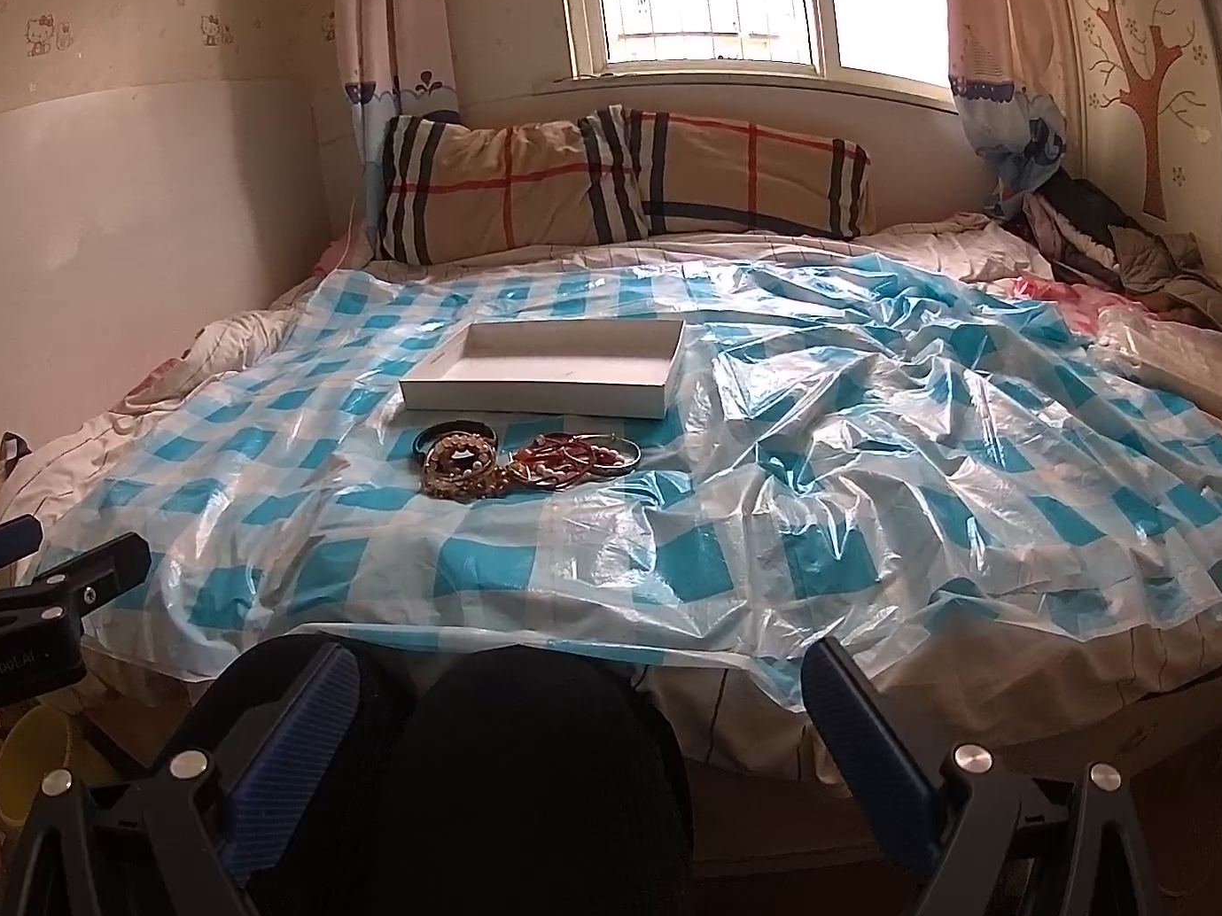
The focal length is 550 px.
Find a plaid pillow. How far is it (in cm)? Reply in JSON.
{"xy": [466, 193], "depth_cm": 108.9}
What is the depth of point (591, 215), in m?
1.099
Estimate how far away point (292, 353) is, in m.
0.836
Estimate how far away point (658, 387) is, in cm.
48.5
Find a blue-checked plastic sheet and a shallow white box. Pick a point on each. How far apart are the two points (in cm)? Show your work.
Blue-checked plastic sheet: at (884, 449), depth: about 39.0 cm
Shallow white box: at (520, 365), depth: about 64.1 cm
Difference in the image plane: about 33.9 cm
Depth difference = 64.1 - 39.0 = 25.1 cm
Straight-line distance = sqrt(difference in the image plane^2 + depth difference^2) = sqrt(33.9^2 + 25.1^2) = 42.2 cm
